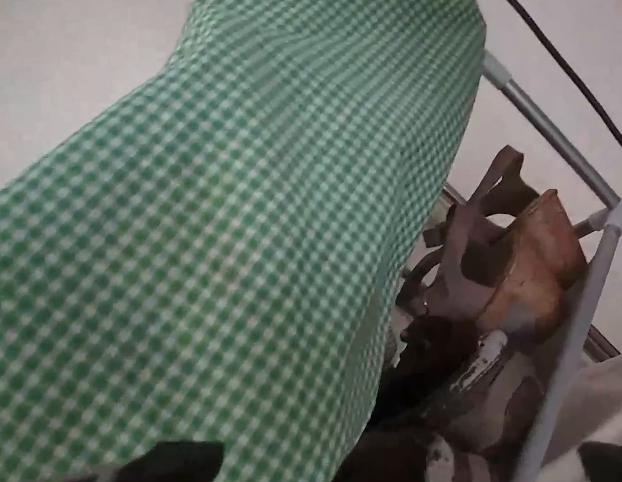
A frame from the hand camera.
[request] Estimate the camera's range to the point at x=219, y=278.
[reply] 197 millimeters
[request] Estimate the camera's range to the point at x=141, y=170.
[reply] 205 millimeters
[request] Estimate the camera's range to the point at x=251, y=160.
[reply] 220 millimeters
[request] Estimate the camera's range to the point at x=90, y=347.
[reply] 177 millimeters
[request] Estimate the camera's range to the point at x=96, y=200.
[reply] 195 millimeters
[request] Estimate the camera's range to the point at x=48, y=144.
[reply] 575 millimeters
